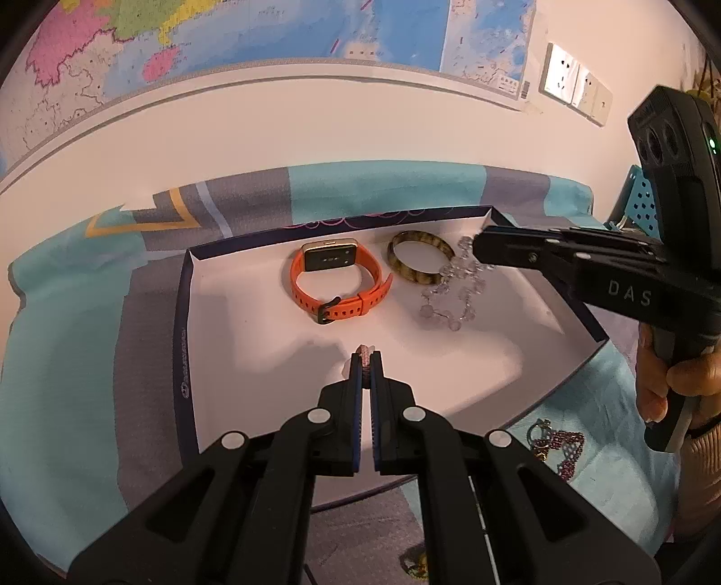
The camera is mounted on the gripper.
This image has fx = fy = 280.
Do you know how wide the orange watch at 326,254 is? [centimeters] About 6.7cm across.
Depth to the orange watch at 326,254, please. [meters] Close to 0.205m.
